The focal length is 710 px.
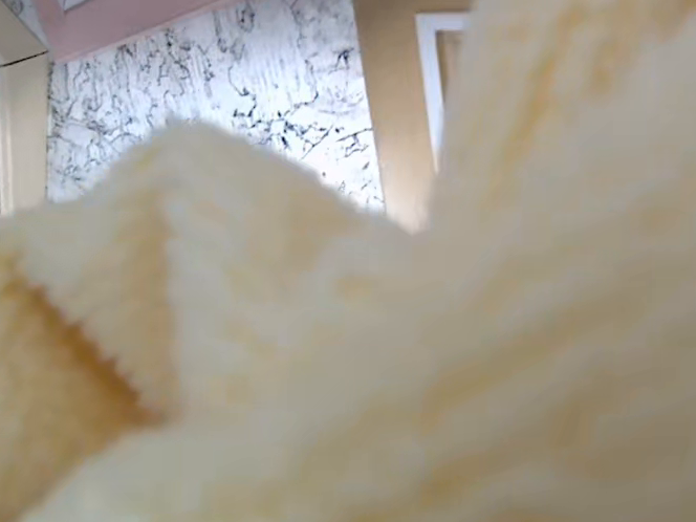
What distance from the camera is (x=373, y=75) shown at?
0.595ft

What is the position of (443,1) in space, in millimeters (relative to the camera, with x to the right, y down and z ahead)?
(22, -56, 159)

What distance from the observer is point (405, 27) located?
0.555 ft

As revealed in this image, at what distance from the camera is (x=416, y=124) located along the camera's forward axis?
0.180 m

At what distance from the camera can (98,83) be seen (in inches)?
12.55

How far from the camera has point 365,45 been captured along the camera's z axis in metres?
0.178

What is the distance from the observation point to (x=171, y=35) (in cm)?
26.6

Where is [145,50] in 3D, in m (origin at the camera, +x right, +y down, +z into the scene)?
(-0.079, -0.078, 0.281)

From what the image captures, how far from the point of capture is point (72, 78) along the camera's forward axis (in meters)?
0.333

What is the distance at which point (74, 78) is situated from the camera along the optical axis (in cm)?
33.3
